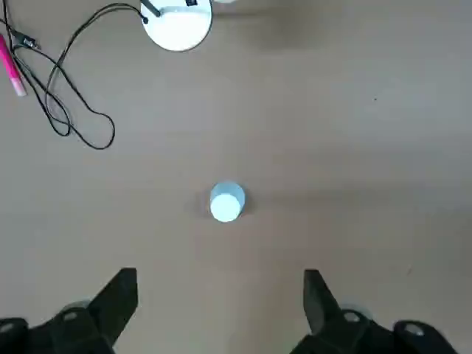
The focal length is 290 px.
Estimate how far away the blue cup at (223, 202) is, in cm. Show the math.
Physical size ≈ 7.4 cm
Opposite edges: (209, 202), (245, 202)
Apparent size = 245 − 209 = 36 px
Distance = focal length × physical size ÷ apparent size = 290 × 7.4 ÷ 36 = 59.6 cm
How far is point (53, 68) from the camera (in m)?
0.595
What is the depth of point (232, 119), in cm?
60.5
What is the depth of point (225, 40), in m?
0.578
